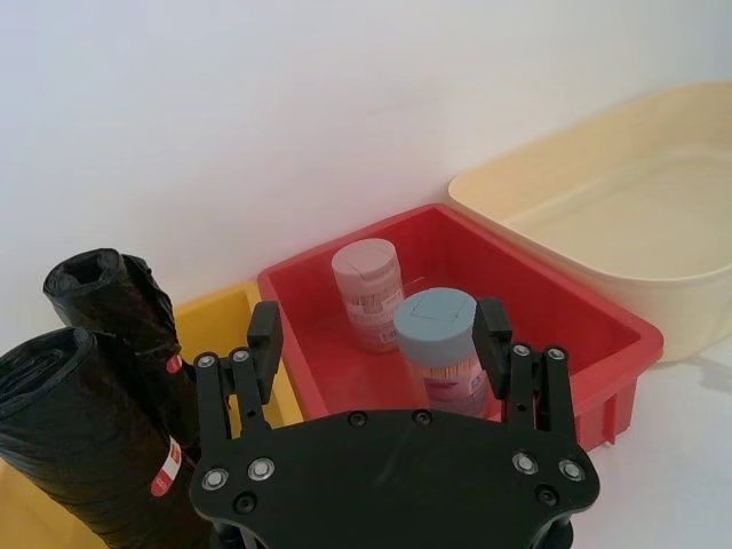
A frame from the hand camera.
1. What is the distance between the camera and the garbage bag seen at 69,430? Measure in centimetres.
15.7 centimetres.
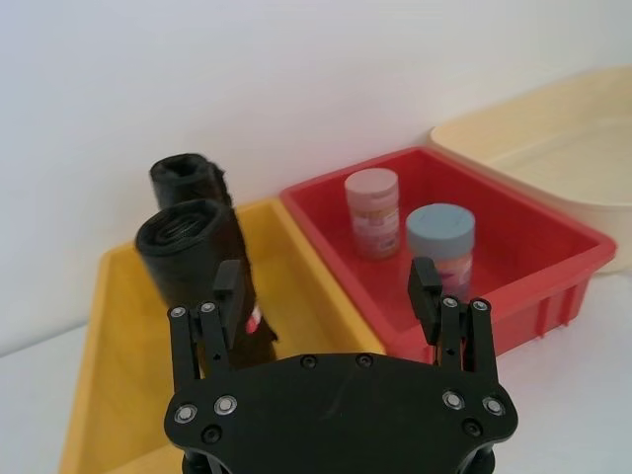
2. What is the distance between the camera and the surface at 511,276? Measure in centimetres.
34.4 centimetres.
